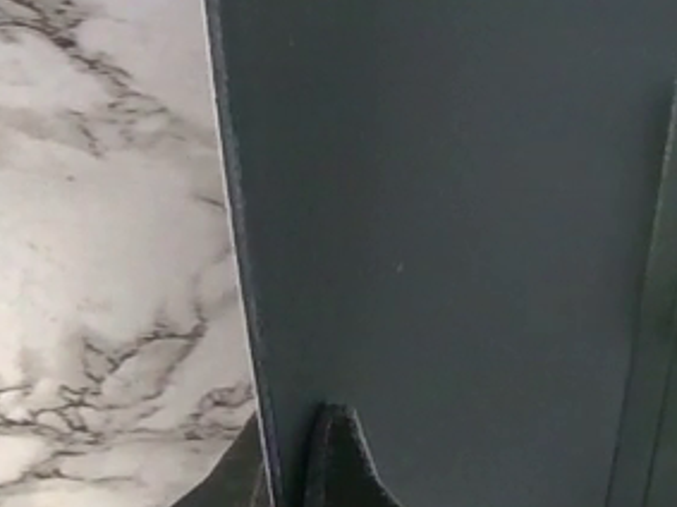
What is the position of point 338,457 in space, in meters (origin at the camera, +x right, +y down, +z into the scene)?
(0.000, 0.025, 0.115)

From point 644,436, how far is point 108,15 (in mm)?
237

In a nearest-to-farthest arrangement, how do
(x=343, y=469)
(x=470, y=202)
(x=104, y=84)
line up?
(x=343, y=469) → (x=104, y=84) → (x=470, y=202)

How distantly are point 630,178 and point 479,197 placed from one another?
5.7 cm

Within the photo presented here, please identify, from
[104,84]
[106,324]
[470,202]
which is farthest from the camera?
[470,202]

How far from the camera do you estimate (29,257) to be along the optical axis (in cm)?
20.8

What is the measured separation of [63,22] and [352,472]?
12.5 cm

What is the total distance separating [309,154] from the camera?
0.705 feet

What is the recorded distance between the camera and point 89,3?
7.67 inches

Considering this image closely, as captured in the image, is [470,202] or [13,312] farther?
[470,202]

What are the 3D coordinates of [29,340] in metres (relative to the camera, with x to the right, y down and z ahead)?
(-0.071, 0.020, 0.215)

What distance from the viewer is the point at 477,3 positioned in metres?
0.226

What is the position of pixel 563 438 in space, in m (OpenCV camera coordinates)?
(0.074, 0.061, 0.307)

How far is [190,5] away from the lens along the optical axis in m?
0.205

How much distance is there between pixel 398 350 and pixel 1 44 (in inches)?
4.87

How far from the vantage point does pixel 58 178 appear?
205 millimetres

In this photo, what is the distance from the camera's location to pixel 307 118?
0.212m

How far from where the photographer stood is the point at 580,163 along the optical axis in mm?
264

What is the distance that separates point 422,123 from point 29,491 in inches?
5.20

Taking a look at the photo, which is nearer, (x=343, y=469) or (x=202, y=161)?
(x=343, y=469)

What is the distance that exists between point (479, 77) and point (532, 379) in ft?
0.330

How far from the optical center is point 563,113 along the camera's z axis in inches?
9.99

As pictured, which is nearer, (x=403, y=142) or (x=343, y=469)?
(x=343, y=469)
